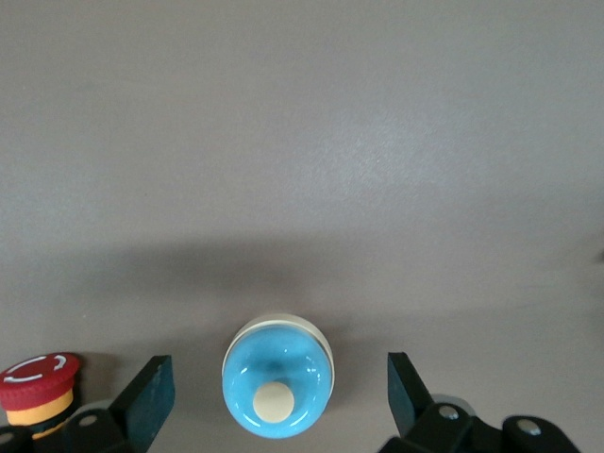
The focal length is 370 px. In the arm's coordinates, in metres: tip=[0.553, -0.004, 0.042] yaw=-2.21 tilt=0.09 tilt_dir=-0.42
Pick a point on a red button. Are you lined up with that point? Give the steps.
Red button: pixel (39, 382)
Going straight down, the gripper lands at: (283, 345)
Offset right in the image ≈ -0.125 m
Offset up in the image ≈ -0.018 m
Image right, in the arm's axes = (cos(yaw), sin(yaw)) = (cos(-2.21), sin(-2.21)) = (-0.597, -0.803)
Image up, in the arm's axes = (-sin(yaw), cos(yaw)) = (0.803, -0.597)
Move = offset right · image right + offset up · image up = -0.125 · (-0.597, -0.803) + (-0.018) · (0.803, -0.597) = (0.060, 0.111) m
Goal = tip + move = (0.553, -0.004) + (0.060, 0.111) = (0.613, 0.107) m
Length of the move = √(0.060² + 0.111²) = 0.126 m
Lined up (within 0.02 m)? 0.126 ≥ 0.02, so no
